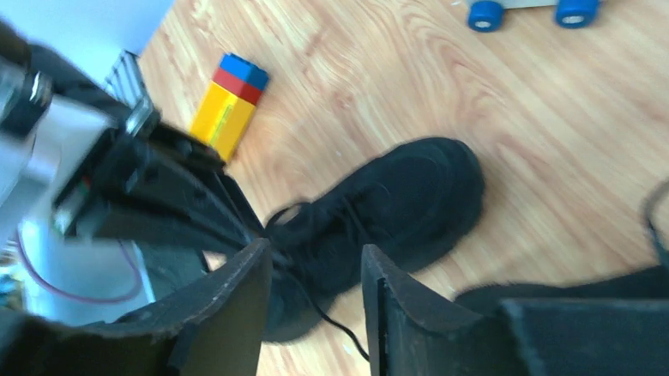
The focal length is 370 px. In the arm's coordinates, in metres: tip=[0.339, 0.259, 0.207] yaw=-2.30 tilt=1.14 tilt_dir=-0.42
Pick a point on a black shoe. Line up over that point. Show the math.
Black shoe: pixel (402, 206)
Going straight down, the gripper lands at: (446, 257)
Error right in the picture ≈ -0.014 m
Error up in the picture ≈ 0.035 m
Picture right, in the arm's axes = (cos(yaw), sin(yaw)) = (cos(-2.30), sin(-2.30)) = (-0.666, -0.746)
Picture up, in the arm's axes = (-sin(yaw), cos(yaw)) = (0.746, -0.666)
Move = error right * picture right + error up * picture up = -0.014 * (-0.666, -0.746) + 0.035 * (0.746, -0.666) = (0.035, -0.013) m
Target = tip + move = (0.339, 0.259) + (0.035, -0.013) = (0.374, 0.246) m
Length of the move = sqrt(0.035^2 + (-0.013)^2) = 0.037 m
Lined up to begin with (within 0.02 m)? 0.037 >= 0.02, so no
